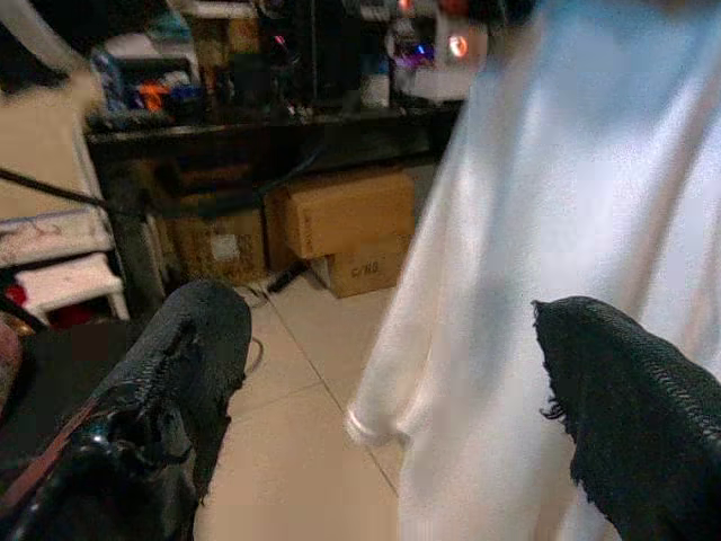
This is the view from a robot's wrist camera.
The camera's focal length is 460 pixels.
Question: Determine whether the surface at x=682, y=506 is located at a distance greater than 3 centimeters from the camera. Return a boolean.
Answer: True

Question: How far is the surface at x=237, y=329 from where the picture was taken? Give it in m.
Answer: 0.099 meters

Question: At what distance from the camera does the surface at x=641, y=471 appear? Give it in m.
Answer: 0.069 meters

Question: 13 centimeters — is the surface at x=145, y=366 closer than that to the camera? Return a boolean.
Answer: True

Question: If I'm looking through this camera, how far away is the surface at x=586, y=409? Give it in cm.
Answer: 8.2 centimeters

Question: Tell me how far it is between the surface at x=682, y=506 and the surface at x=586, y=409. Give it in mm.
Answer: 23 millimeters

